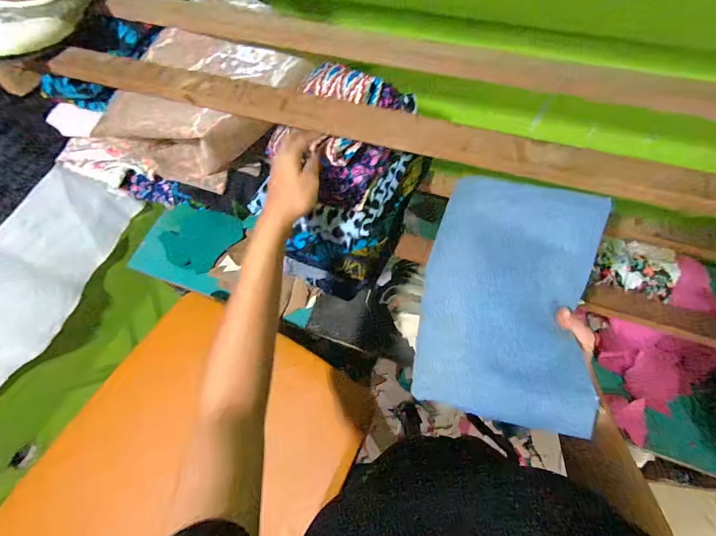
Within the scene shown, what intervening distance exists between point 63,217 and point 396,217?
76.4 cm

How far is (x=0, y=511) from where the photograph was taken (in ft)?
2.103

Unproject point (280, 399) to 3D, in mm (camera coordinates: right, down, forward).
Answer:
(-137, 234, 624)

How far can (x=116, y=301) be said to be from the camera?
104.9 cm

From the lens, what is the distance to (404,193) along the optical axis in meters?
0.570

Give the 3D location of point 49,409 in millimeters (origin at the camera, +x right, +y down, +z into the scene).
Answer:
(-805, 370, 913)

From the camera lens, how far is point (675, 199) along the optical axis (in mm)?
352

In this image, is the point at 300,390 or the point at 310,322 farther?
the point at 310,322

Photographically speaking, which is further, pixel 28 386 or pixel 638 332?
pixel 28 386

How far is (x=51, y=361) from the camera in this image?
0.900m

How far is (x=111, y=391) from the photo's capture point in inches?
32.49

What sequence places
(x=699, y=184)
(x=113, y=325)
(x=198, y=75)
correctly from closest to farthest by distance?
(x=699, y=184) < (x=198, y=75) < (x=113, y=325)

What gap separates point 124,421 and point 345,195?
0.806m

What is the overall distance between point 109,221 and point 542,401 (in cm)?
102.5

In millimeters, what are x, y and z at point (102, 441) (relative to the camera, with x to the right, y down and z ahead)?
(-587, 400, 804)

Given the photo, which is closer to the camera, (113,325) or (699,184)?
(699,184)

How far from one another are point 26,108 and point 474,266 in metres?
0.867

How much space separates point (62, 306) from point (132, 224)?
0.260 m

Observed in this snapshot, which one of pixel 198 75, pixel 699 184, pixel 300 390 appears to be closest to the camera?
pixel 699 184

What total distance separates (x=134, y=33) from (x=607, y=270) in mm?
975

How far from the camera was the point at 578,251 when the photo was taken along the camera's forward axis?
39.5 cm

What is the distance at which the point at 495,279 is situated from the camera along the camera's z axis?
388 millimetres

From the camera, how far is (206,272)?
0.881 meters
